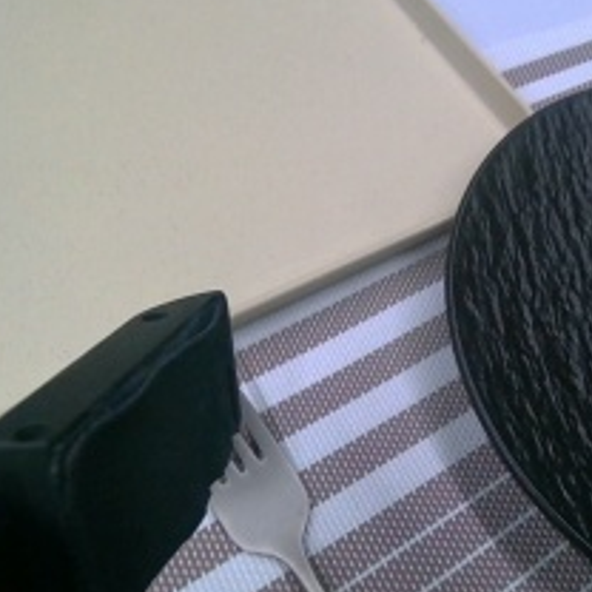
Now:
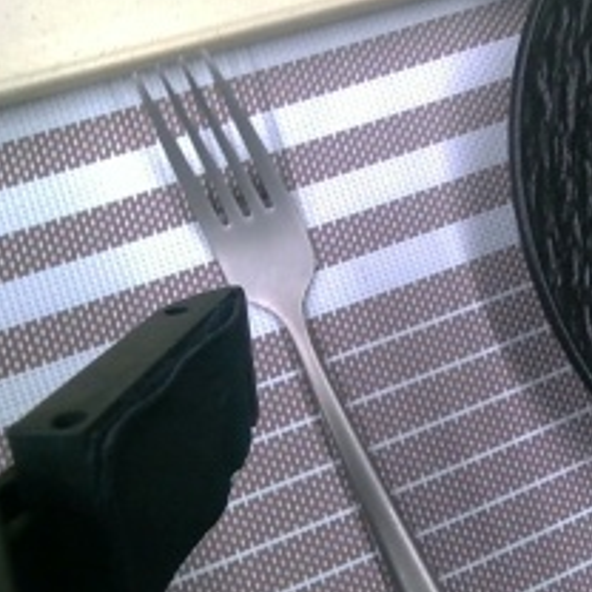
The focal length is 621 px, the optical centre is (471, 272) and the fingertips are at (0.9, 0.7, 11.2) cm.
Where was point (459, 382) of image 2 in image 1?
[464, 586]
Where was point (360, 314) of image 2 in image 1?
[357, 540]
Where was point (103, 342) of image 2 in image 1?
out of view
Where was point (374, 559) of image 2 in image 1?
out of view
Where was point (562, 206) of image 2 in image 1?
[512, 395]
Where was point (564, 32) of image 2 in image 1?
[478, 264]
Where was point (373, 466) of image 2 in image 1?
out of view
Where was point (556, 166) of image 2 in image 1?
[498, 364]
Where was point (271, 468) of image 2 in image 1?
out of view
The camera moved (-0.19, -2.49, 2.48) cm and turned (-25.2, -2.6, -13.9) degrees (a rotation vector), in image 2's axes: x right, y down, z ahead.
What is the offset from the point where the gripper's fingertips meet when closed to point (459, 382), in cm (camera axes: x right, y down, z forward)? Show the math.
Same point in image 1: (464, 586)
Lens distortion: small
With the camera's turn undone = (464, 586) rotated by (25.2, 2.6, 13.9) degrees = (456, 286)
Shift in y = 286 - 382 = -96 px
Pixels from centre = 286 - 272 = 14 px
Depth = (focal length * move down - pixels from centre * move ahead) / shift = (621 * (-2.49) - 14 * 2.48) / (-96) = (-1546.29 - 34.72) / (-96) = -1581.01 / (-96) = 16.5 cm
Right of the camera = (x - centre x) * depth / focal length = (459 - 471) * 16.5 / 621 = -0.3 cm
Down from the camera = (y - centre y) * depth / focal length = (382 - 272) * 16.5 / 621 = 2.9 cm
From the fingertips = (right, down, depth) - fingertips = (-0.3, 2.9, 16.5) - (0.9, 0.7, 11.2) = (-1.2, 2.2, 5.3) cm
Between the fingers? no
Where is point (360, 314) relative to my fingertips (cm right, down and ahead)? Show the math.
Same point in image 1: (357, 540)
Lens distortion: small
With the camera's turn undone = (357, 540) rotated by (25.2, 2.6, 13.9) degrees = (369, 225)
Shift in y = 225 - 314 = -89 px
Pixels from centre = 225 - 272 = -47 px
Depth = (focal length * move down - pixels from centre * move ahead) / shift = (621 * (-2.49) - (-47) * 2.48) / (-89) = (-1546.29 - (-116.56)) / (-89) = -1429.73 / (-89) = 16.1 cm
Right of the camera = (x - centre x) * depth / focal length = (360 - 471) * 16.1 / 621 = -2.9 cm
Down from the camera = (y - centre y) * depth / focal length = (314 - 272) * 16.1 / 621 = 1.1 cm
From the fingertips = (right, down, depth) - fingertips = (-2.9, 1.1, 16.1) - (0.9, 0.7, 11.2) = (-3.8, 0.4, 4.9) cm
Between the fingers? no
